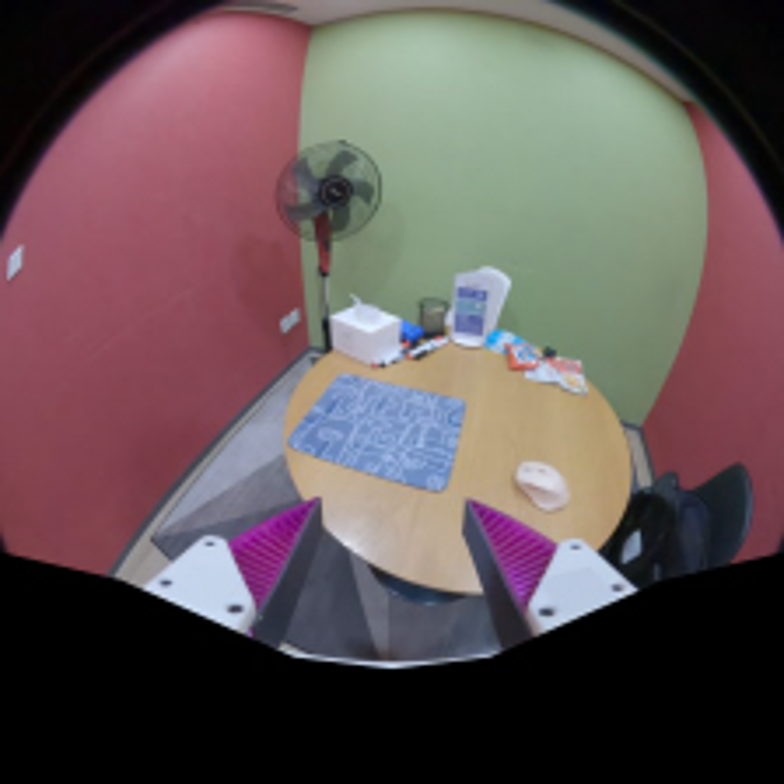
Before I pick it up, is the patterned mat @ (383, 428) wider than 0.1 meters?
Yes.
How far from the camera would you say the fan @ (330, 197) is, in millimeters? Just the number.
985
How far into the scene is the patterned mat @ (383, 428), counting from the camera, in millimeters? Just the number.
591
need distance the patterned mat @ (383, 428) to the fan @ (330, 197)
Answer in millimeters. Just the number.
928
